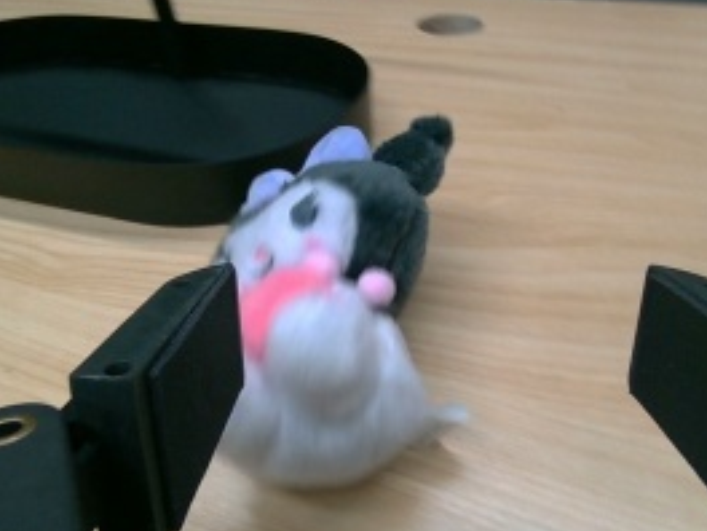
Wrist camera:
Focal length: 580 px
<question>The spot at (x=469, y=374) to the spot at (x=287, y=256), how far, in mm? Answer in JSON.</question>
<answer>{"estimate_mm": 73}</answer>
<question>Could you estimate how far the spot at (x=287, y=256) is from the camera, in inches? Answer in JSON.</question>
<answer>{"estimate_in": 5.6}</answer>
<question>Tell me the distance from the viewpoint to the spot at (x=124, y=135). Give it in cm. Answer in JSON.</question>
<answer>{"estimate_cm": 32.1}</answer>
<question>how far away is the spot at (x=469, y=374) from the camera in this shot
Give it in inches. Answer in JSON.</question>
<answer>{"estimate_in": 7.1}</answer>
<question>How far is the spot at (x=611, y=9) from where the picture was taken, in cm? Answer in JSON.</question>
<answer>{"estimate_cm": 43.8}</answer>
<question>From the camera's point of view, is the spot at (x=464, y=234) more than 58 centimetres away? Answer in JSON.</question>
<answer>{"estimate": false}</answer>
